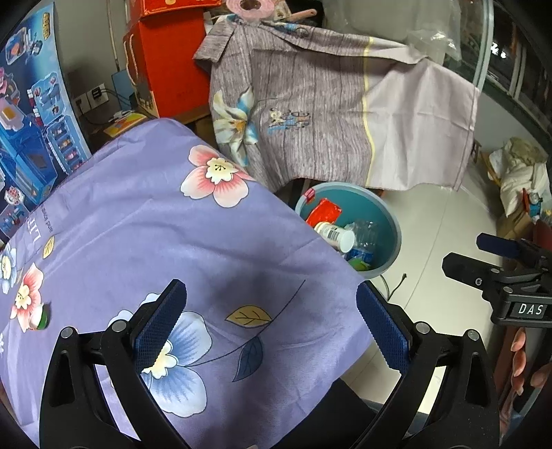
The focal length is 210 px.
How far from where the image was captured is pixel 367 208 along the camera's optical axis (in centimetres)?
47.4

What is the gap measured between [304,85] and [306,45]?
0.476 feet

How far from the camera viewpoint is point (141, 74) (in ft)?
1.444

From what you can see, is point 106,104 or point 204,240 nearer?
point 204,240

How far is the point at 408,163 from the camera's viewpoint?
0.517 meters

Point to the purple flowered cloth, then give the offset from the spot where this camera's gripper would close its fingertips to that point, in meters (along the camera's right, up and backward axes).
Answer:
(145, 241), offset (-0.200, 0.007, -0.167)

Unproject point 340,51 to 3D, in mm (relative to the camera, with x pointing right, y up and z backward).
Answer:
(210, 511, -444)

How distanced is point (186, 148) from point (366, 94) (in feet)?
1.727

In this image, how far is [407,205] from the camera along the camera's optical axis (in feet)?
3.433

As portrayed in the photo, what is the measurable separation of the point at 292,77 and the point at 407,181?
486 mm

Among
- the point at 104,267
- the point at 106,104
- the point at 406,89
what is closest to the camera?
the point at 104,267

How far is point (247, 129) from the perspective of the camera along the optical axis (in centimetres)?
63.8

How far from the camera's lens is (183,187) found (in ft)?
1.197

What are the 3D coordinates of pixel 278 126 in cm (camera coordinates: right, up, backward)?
(2.6, 27.5, -55.0)

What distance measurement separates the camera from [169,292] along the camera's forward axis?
9.1 centimetres

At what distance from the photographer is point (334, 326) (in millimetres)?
228

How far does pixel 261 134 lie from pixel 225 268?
17.67 inches

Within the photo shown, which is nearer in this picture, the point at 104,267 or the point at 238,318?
the point at 238,318
